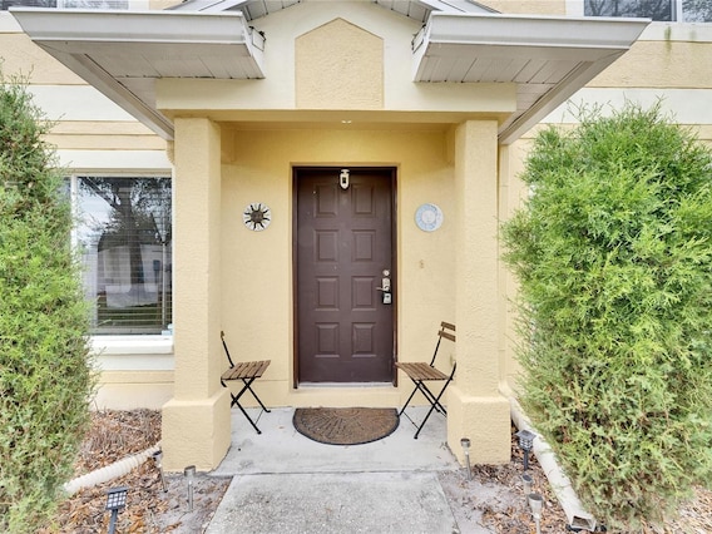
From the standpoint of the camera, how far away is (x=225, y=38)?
7.01 feet

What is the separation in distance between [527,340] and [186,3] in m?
3.09

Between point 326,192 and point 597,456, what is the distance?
308 centimetres

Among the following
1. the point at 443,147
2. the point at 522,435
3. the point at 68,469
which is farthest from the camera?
the point at 443,147

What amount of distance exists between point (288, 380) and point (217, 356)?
103cm

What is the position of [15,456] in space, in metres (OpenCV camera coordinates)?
(-1.64, 0.92, 1.67)

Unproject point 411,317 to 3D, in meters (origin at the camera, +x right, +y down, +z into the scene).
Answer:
(0.58, 0.53, 3.66)

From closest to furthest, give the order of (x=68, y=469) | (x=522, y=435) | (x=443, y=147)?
(x=68, y=469) < (x=522, y=435) < (x=443, y=147)

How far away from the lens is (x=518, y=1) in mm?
3832

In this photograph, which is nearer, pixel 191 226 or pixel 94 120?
pixel 191 226

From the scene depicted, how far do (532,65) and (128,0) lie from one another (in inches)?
165

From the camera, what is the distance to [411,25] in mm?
2563

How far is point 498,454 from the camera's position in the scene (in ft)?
8.71

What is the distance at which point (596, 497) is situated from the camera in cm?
179

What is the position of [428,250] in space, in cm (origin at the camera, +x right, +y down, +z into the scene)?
(75, -18, 366)

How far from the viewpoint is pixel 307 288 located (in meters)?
3.80

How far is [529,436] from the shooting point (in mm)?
2459

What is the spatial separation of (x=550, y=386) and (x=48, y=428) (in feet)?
8.81

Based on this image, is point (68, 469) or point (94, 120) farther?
point (94, 120)

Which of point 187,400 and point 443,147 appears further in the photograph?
point 443,147

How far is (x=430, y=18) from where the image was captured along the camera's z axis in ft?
7.06

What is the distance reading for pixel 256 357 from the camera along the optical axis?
3600 mm

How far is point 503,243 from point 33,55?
16.4ft
